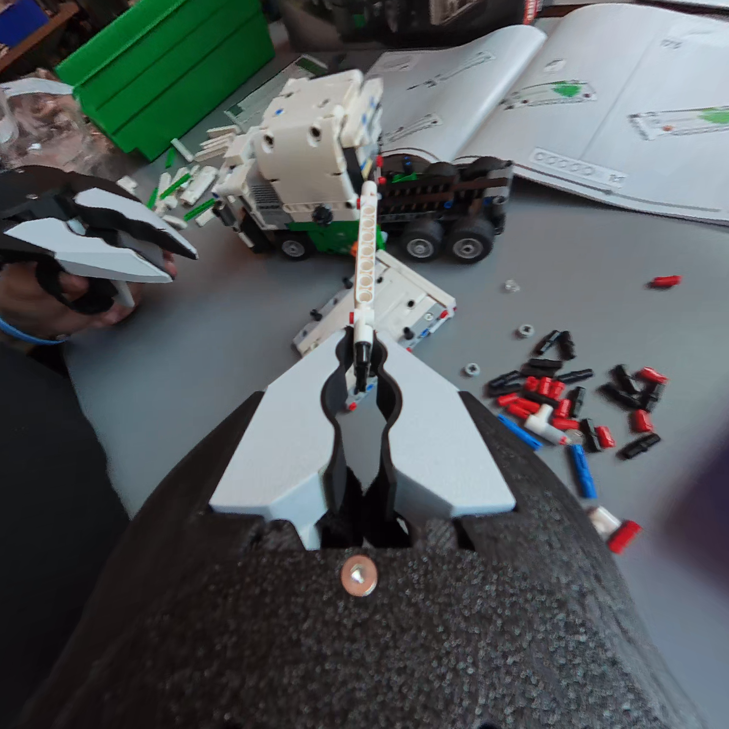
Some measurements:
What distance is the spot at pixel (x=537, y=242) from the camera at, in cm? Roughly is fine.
21
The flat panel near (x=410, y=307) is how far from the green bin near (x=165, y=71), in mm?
517
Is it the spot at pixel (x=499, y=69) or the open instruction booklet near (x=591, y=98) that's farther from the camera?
spot at pixel (x=499, y=69)
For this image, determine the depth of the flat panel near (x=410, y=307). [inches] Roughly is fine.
8
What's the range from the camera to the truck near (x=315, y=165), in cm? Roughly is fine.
18
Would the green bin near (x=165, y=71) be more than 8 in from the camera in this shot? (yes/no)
Yes.
